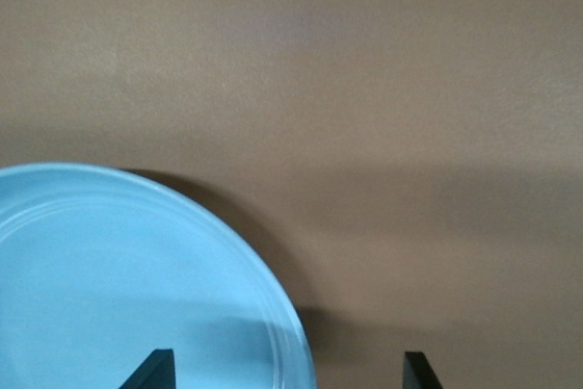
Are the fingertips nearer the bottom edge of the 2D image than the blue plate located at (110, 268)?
yes
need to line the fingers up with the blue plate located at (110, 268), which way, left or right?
left
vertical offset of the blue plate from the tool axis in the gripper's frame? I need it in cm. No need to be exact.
up by 3
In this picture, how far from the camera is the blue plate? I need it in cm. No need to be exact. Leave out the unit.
18
